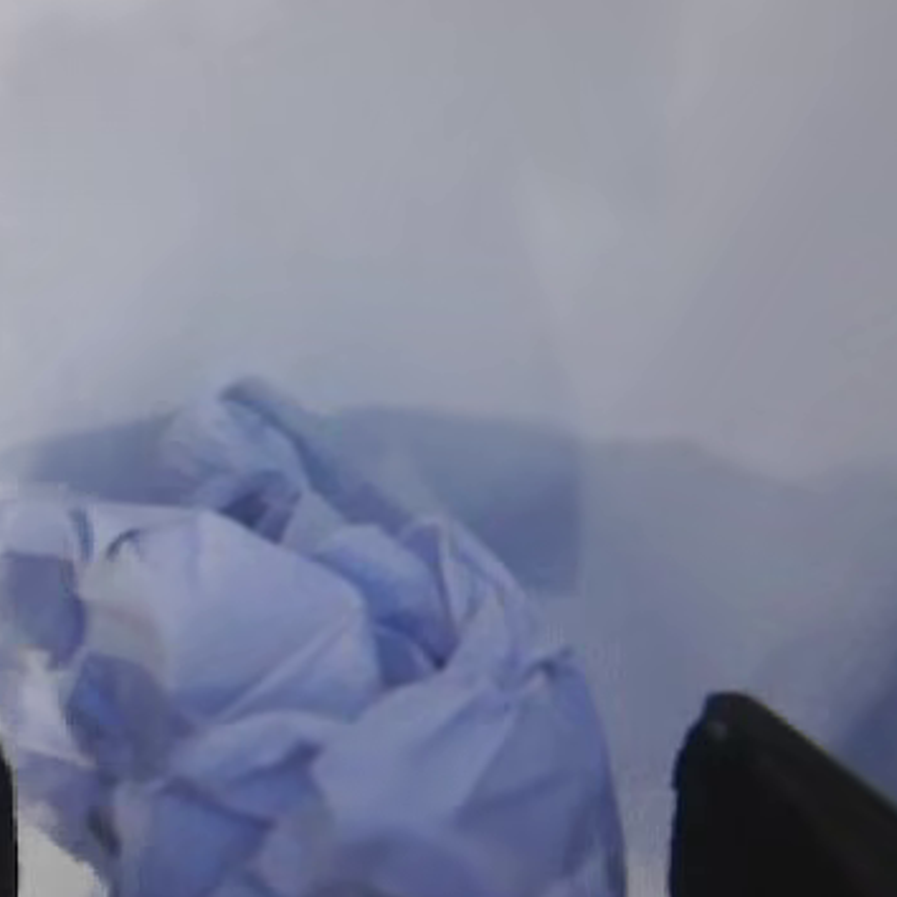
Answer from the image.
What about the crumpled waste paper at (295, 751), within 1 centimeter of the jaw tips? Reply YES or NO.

NO

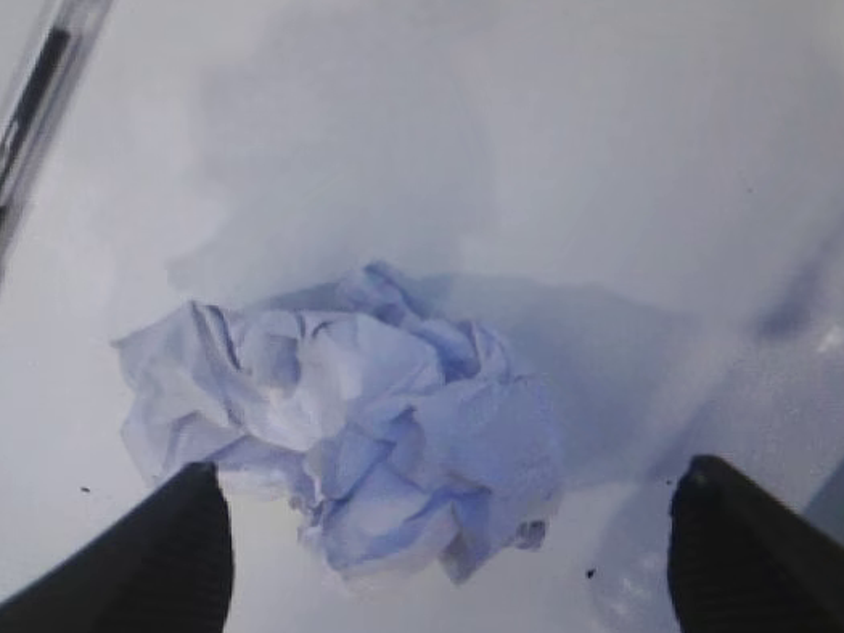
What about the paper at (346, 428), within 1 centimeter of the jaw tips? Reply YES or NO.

NO

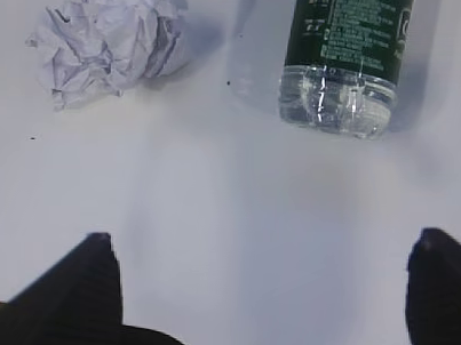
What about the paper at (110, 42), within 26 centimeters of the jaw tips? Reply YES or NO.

YES

